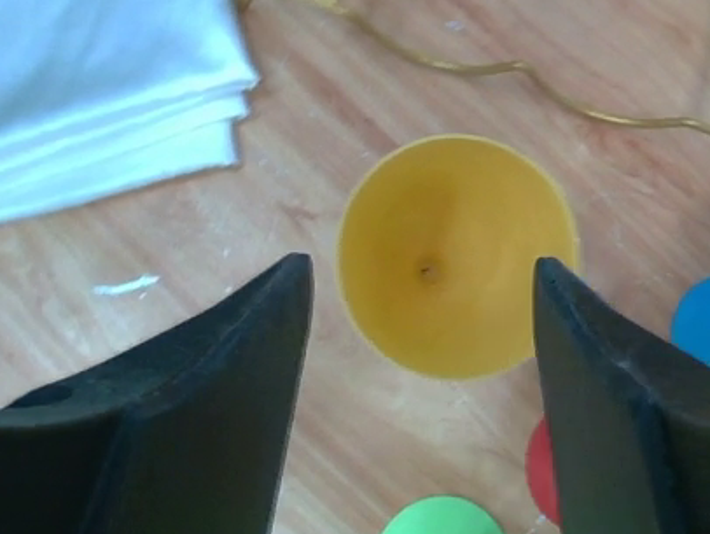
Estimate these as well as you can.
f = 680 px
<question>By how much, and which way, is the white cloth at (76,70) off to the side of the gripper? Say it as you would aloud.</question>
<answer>One hundred ninety-nine millimetres left.</answer>
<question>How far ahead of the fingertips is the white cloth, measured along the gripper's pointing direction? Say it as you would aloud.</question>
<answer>Two hundred seven millimetres.</answer>
